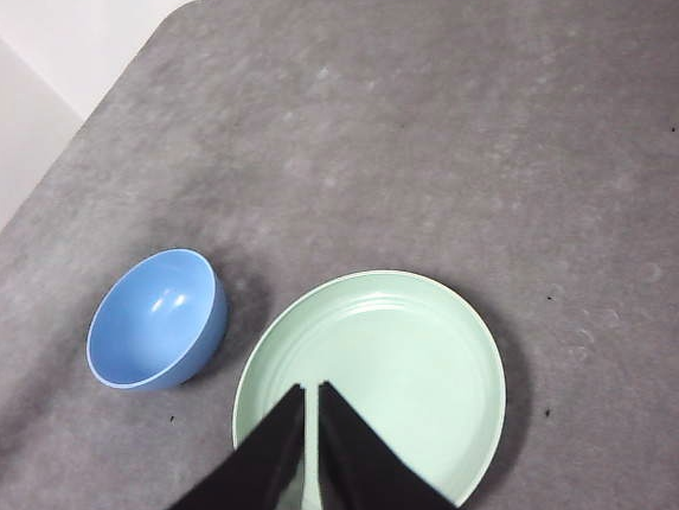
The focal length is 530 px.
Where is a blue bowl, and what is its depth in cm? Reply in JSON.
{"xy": [159, 324], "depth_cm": 52.3}
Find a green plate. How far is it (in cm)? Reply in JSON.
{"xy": [398, 342], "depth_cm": 40.6}
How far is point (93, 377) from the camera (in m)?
0.538
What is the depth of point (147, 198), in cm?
66.8
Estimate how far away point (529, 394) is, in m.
0.350
